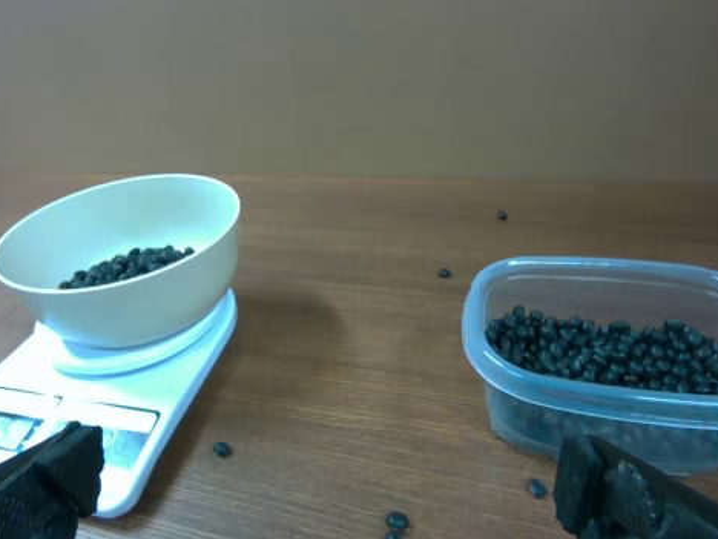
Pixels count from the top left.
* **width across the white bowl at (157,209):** 5.3in.
